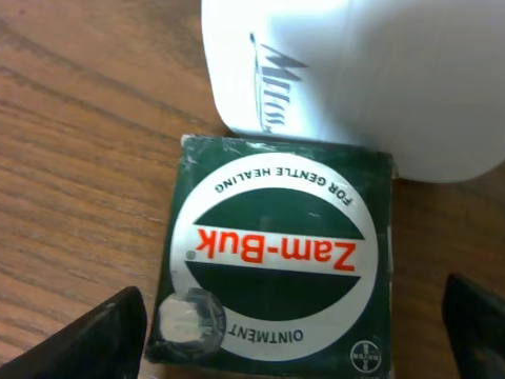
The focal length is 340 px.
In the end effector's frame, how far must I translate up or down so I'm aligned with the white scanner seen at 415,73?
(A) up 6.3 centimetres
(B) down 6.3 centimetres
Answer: A
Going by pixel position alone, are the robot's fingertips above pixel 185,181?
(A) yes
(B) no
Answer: B
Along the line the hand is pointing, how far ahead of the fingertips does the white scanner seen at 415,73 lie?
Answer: 1.1 centimetres
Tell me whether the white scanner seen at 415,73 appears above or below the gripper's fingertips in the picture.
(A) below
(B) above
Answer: B
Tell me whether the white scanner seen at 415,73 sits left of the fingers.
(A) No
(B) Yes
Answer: A
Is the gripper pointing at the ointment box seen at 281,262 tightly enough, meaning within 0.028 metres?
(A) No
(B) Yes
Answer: B
